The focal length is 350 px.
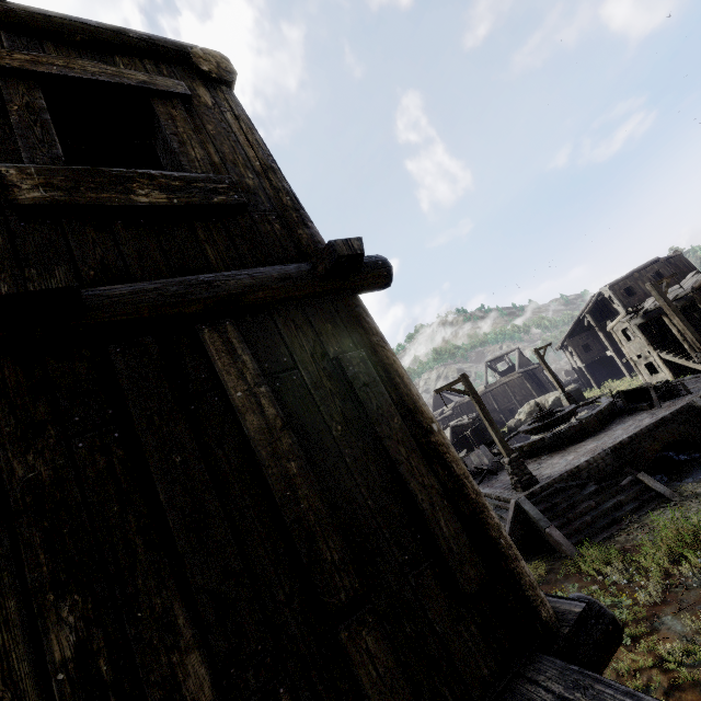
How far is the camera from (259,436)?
189 centimetres

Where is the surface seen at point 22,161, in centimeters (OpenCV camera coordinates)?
(-204, -117, 218)

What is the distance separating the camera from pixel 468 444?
1399 inches

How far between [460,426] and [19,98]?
3740cm

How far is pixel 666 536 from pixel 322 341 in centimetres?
1101

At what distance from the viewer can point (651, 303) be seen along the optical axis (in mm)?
23078

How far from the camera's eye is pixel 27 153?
7.11 feet

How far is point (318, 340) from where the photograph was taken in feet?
7.86

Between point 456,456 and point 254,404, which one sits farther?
point 456,456

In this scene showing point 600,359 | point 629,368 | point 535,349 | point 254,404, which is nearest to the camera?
point 254,404

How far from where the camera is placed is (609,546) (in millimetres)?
10008

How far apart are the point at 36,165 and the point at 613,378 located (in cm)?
4752

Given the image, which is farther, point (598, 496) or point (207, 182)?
point (598, 496)

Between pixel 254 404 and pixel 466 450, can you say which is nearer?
pixel 254 404

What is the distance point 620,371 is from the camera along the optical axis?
1494 inches

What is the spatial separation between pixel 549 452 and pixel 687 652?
1067cm

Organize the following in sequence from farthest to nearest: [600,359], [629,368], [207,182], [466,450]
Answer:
1. [600,359]
2. [629,368]
3. [466,450]
4. [207,182]

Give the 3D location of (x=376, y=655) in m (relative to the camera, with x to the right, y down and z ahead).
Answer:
(0.13, 1.49, 1.71)

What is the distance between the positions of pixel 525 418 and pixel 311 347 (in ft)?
123

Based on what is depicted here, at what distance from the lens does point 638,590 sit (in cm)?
789

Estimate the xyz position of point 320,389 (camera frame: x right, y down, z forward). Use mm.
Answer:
(-192, 248, 2236)

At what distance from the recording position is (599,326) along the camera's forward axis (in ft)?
115

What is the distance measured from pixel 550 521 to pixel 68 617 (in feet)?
43.8
